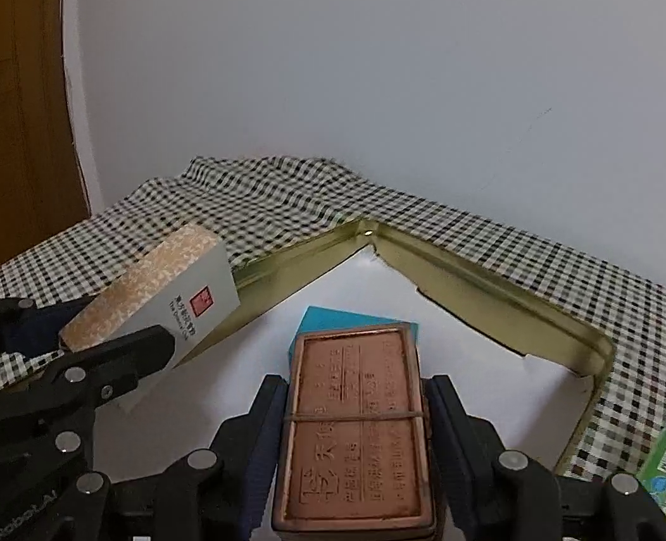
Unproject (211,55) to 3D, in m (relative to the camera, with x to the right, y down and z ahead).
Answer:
(-0.218, -0.380, 0.596)

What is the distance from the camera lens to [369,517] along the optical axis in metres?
0.089

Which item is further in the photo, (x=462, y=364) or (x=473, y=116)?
(x=473, y=116)

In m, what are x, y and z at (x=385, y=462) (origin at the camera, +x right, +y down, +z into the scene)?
(0.014, 0.054, 0.100)

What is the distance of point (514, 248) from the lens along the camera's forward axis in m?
0.434

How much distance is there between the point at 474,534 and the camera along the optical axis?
0.211ft

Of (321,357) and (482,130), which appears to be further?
(482,130)

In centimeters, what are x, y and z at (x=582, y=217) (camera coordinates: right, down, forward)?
(31.1, -6.9, 41.6)

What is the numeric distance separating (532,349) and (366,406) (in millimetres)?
240

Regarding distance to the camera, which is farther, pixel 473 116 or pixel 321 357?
pixel 473 116

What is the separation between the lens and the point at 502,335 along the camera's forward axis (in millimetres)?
310

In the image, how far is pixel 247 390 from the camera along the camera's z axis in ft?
0.847

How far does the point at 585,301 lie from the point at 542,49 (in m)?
0.285

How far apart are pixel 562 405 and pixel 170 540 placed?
28.1cm

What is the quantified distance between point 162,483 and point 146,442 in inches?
7.22

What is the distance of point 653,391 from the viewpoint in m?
0.233

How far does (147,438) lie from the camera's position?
0.725 ft

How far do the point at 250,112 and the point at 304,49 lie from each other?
15.7cm

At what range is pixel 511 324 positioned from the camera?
307mm

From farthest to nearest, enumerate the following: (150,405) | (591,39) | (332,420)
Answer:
(591,39) → (150,405) → (332,420)

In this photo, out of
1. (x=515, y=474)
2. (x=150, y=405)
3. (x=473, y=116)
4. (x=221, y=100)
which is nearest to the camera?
(x=515, y=474)

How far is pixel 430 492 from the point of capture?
0.296 feet

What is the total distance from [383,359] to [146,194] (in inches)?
22.84
